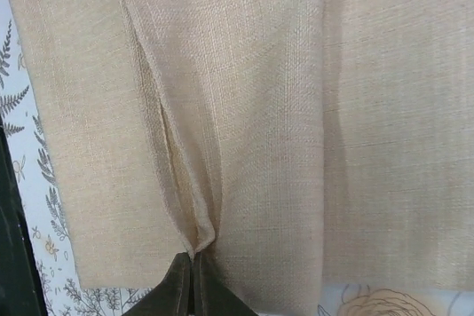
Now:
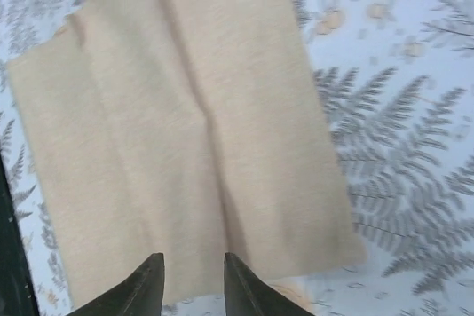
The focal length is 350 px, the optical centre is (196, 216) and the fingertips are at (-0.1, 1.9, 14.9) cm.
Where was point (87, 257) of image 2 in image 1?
[97, 202]
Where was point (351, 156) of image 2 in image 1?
out of view
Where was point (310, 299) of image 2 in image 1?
out of view
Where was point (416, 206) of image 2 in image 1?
out of view
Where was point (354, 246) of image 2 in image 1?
out of view
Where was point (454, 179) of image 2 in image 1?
out of view
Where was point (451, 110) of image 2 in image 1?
out of view
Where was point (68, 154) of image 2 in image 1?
[75, 43]
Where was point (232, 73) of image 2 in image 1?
out of view
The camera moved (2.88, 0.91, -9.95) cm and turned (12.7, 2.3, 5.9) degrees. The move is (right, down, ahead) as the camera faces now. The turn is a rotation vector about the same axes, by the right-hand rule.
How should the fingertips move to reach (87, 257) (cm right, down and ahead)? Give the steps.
In image 1: (97, 202)
Lens distortion: small
With the camera's turn undone = (97, 202) rotated by (-12.7, -2.3, -5.9) degrees = (83, 292)
Disparity in y = 292 − 257 = 35 px
Pixels from centre = 292 − 216 = 76 px
Depth = (focal length × move down − pixels from centre × move ahead) ÷ disparity = (350 × 0.91 − 76 × (-9.95)) ÷ 35 = (318.5 − (-756.2)) ÷ 35 = 1074.7 ÷ 35 = 30.7 cm
Right of the camera = (x − centre x) × depth ÷ focal length = (87 − 196) × 30.7 ÷ 350 = -9.6 cm
Down from the camera = (y − centre y) × depth ÷ focal length = (257 − 216) × 30.7 ÷ 350 = 3.6 cm
Offset = (right, down, depth) − fingertips = (-9.6, 3.6, 30.7) − (-0.1, 1.9, 14.9) = (-9.5, 1.7, 15.8) cm
Between the fingers? no
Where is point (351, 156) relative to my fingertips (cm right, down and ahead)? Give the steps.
In image 1: out of view, so can't triangulate
Depth by eye ≈ 21.8 cm
Right of the camera ≈ 9.8 cm
Down from the camera ≈ -3.8 cm
Offset = (right, down, depth) − fingertips = (9.8, -3.8, 21.8) − (-0.1, 1.9, 14.9) = (9.9, -5.7, 6.9) cm
Between the fingers? no
